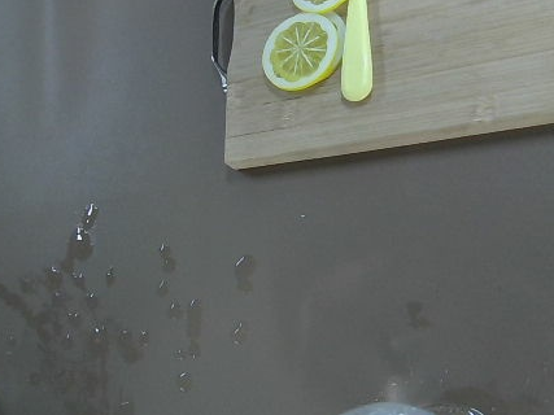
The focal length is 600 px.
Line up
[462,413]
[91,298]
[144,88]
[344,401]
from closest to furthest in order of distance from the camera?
[462,413]
[344,401]
[91,298]
[144,88]

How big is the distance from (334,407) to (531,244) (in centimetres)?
16.1

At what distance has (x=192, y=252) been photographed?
1.523 feet

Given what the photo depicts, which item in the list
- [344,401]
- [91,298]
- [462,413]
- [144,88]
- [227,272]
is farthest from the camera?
[144,88]

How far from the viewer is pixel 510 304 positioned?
35.9cm

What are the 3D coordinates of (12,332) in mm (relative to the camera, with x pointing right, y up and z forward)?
(-233, -110, 521)

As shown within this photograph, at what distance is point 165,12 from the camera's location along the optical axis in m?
0.540

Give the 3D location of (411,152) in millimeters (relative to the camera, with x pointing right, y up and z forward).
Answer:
(92, 37, 411)

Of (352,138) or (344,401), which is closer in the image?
(344,401)

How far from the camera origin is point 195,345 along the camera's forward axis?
442mm

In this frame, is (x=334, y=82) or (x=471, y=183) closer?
(x=471, y=183)

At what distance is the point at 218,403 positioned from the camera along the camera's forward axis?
0.422 metres

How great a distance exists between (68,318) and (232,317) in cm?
15.7

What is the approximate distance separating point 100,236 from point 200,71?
0.531 ft

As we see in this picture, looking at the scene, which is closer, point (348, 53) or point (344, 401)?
point (344, 401)

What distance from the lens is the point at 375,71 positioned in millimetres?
419

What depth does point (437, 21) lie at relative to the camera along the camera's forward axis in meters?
0.410

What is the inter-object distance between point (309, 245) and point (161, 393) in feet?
0.520

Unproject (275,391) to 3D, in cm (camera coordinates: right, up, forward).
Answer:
(-0.1, -12.6, 40.6)

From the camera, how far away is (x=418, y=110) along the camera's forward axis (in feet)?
1.311

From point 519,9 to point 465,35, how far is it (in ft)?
0.116

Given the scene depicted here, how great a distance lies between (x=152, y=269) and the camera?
476mm

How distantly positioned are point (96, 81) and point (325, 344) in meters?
0.325
